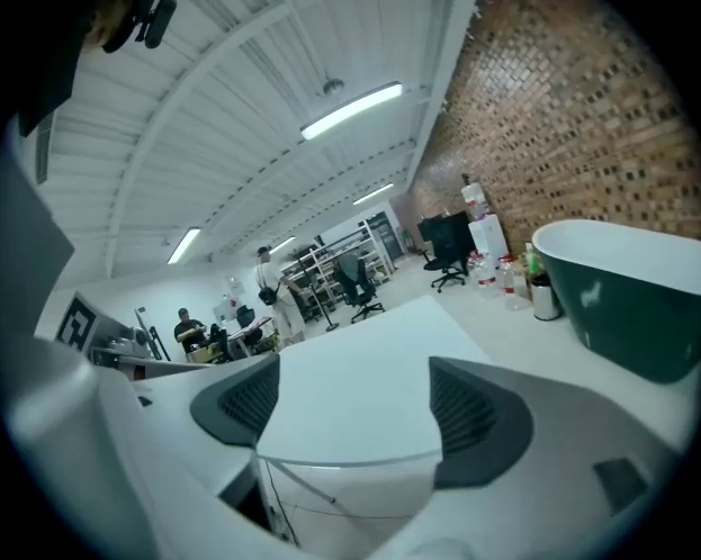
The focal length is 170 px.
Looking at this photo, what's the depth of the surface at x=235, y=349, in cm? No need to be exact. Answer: 298
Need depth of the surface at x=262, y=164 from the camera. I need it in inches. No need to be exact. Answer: 79
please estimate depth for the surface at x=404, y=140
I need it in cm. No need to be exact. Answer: 271
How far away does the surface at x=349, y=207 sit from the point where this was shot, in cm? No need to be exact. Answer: 452
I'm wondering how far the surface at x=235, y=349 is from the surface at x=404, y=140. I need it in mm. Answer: 5448
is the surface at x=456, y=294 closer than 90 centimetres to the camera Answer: nope
